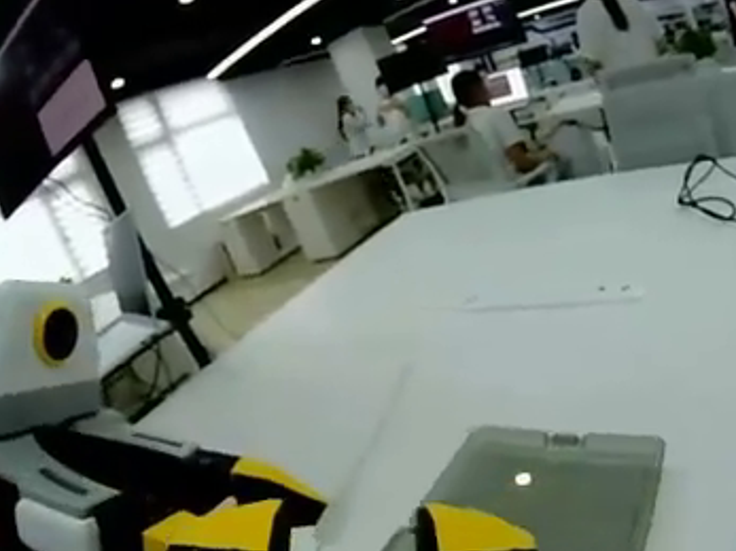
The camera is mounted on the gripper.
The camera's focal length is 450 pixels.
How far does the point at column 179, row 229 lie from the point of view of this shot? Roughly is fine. ~5.0 m
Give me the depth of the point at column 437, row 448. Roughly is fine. ~0.4 m
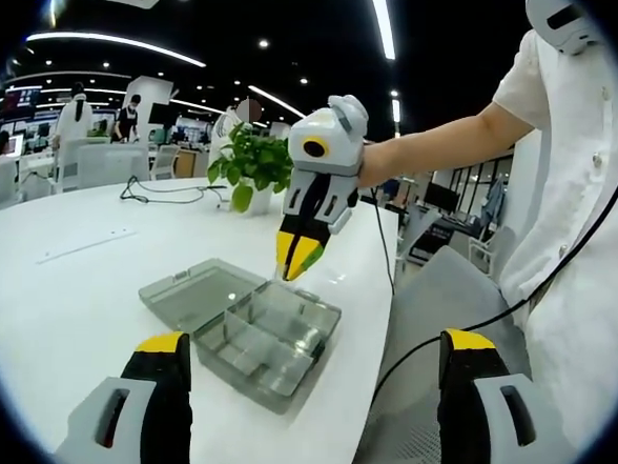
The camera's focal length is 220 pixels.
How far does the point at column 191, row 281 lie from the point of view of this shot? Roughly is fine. ~0.3 m
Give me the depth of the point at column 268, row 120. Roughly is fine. ~5.4 m
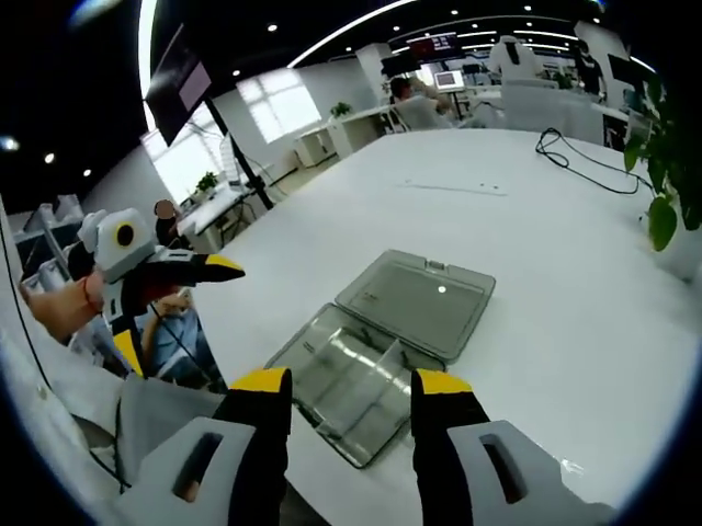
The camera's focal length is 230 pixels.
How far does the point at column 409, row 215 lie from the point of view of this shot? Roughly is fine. ~0.4 m
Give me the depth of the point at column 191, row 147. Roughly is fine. ~3.4 m
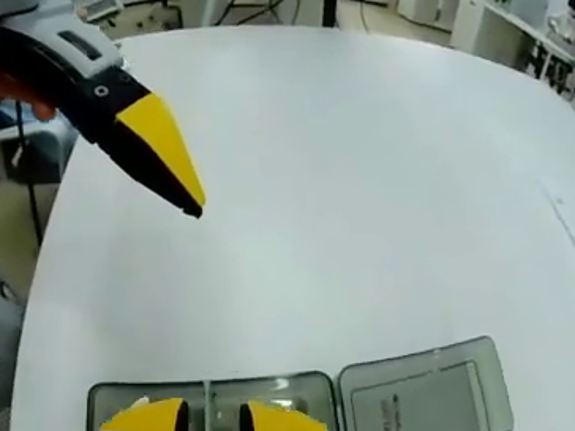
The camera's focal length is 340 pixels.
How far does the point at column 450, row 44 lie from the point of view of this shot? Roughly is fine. ~3.2 m
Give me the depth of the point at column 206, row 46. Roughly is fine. ~0.5 m
